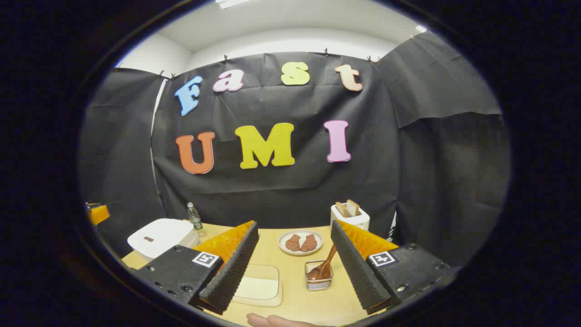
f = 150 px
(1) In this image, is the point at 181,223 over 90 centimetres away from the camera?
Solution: no
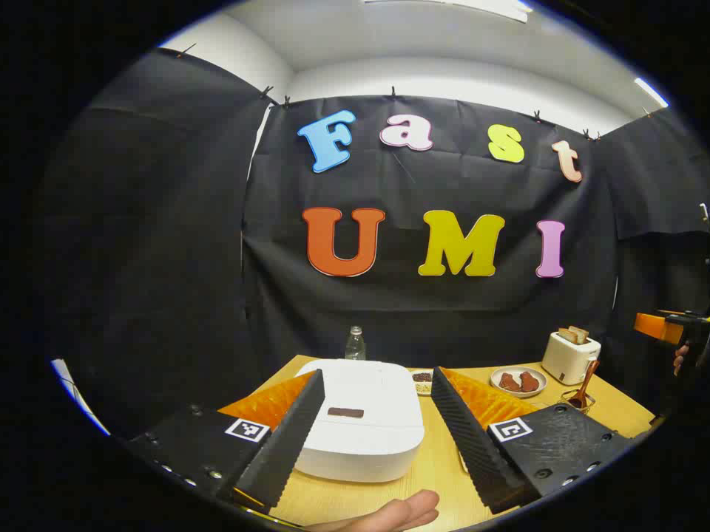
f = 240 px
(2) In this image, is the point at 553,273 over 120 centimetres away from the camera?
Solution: no
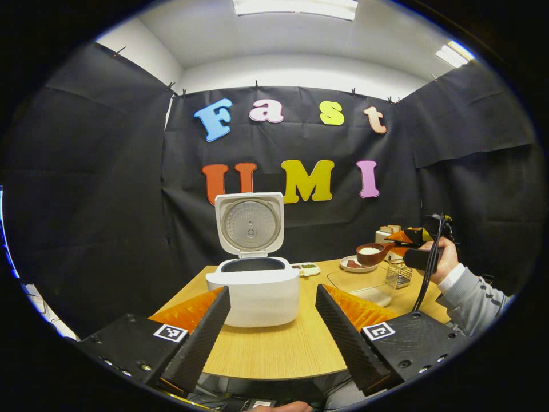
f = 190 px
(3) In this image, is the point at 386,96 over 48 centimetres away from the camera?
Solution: yes
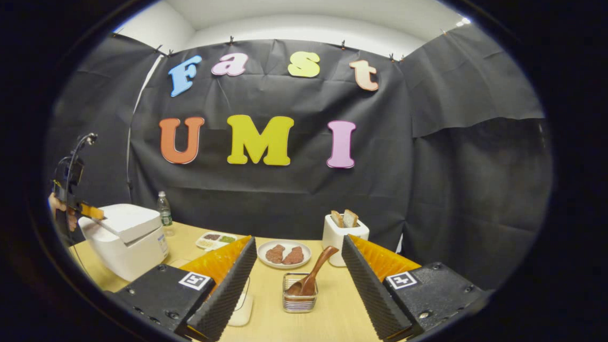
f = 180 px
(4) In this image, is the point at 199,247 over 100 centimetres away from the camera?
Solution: no
